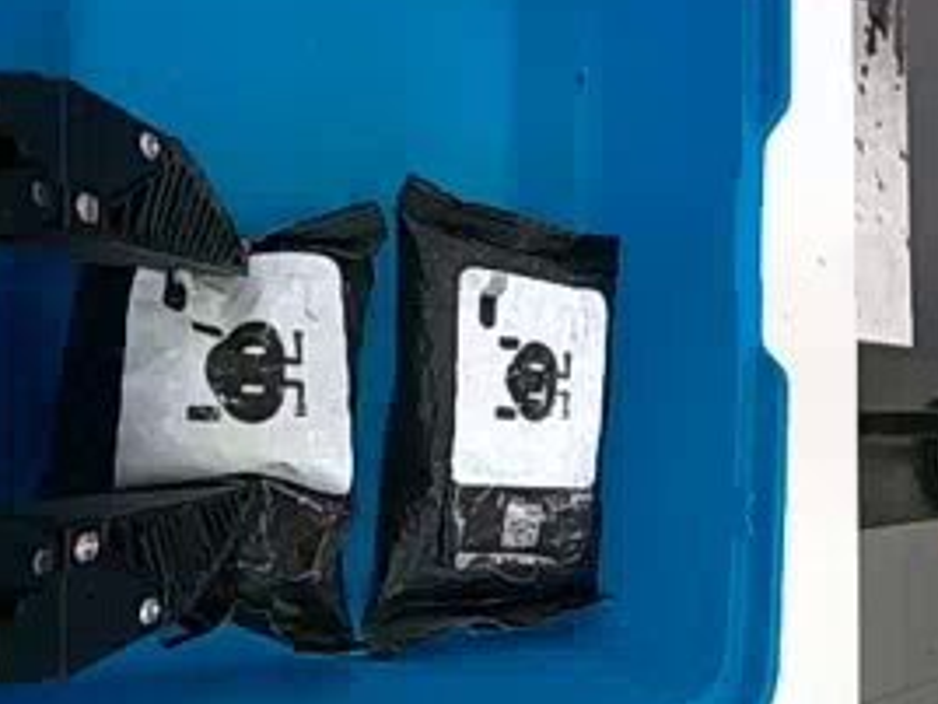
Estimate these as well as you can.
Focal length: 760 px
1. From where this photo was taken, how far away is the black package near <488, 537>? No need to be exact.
around 9 inches
